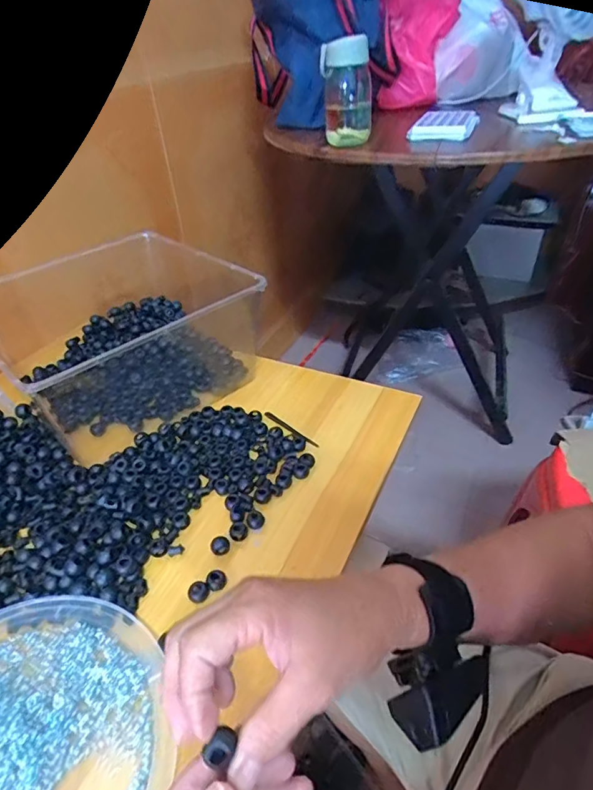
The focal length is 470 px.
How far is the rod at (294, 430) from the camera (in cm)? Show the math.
Opposite edges: (264, 412), (317, 448)
True size ≈ 7.8 cm
Apparent size = √((317 - 264)² + (448 - 412)²) = 64 px
Depth = focal length × true size / apparent size = 470 × 7.8 / 64 = 57.3 cm
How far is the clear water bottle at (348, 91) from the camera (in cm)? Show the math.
Opposite edges: (343, 37), (351, 147)
True size ≈ 17.4 cm
Apparent size = √((351 - 343)² + (147 - 37)²) = 110 px
Depth = focal length × true size / apparent size = 470 × 17.4 / 110 = 74.3 cm
